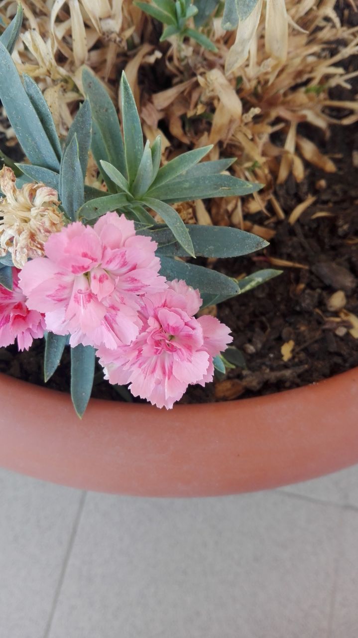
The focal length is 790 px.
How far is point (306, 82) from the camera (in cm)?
39.6
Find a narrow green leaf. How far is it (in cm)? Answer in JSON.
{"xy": [207, 241], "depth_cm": 27.5}
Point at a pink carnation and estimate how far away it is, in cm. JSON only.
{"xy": [94, 281], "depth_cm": 22.0}
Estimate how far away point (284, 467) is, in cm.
30.3
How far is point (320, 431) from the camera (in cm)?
30.2
